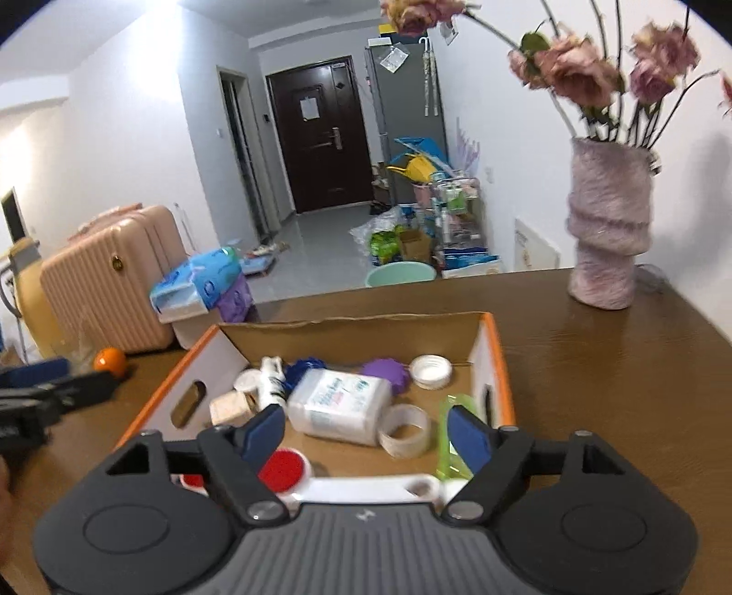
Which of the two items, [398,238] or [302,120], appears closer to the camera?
[398,238]

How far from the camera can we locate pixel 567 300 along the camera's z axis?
443 mm

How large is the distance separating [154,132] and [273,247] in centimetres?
168.0

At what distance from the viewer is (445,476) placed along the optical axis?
253mm

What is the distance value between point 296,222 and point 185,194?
6.710 feet

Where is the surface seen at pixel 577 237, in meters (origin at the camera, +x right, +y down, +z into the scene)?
(0.288, -0.128, 0.390)

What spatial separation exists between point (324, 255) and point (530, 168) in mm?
2212

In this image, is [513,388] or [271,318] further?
[271,318]

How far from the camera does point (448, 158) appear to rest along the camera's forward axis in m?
2.49

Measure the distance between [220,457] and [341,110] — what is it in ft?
15.46

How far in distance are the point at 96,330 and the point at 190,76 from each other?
2.75 metres

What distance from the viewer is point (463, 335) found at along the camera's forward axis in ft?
1.14

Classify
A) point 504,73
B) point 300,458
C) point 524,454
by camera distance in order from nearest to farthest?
point 524,454, point 300,458, point 504,73

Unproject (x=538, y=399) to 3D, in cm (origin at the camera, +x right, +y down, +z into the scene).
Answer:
(17.1, 7.0, 30.8)

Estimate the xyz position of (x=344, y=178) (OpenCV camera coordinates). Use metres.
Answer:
(-0.314, -2.060, 4.302)

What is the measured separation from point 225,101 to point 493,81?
2.89 m

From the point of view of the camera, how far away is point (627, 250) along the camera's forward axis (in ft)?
1.10

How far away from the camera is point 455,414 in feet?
0.40

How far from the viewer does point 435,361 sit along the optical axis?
0.36 m

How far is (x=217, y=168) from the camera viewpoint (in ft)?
8.32

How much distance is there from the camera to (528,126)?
0.95 metres

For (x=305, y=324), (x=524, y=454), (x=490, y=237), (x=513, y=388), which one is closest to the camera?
(x=524, y=454)

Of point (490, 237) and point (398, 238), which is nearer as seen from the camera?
point (490, 237)
